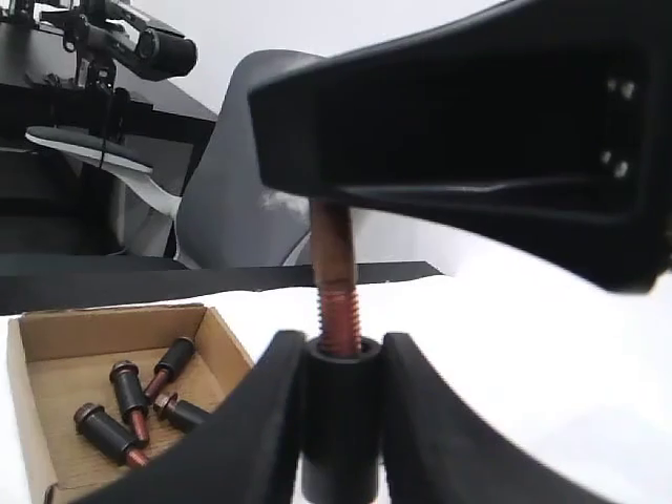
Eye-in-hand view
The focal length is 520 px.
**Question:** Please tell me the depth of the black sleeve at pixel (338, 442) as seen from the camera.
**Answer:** 107 mm.

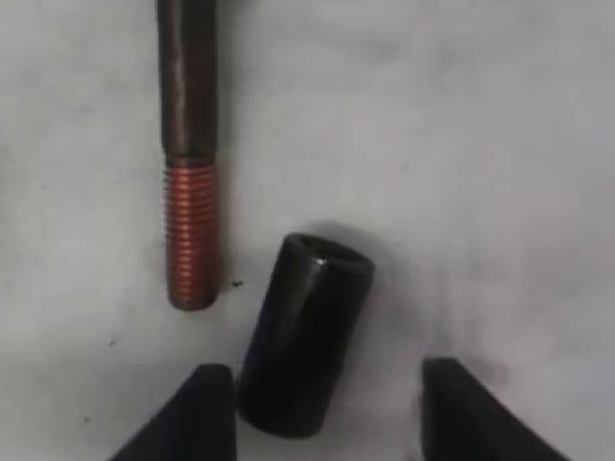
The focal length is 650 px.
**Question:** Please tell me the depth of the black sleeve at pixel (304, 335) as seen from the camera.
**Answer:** 115 mm.

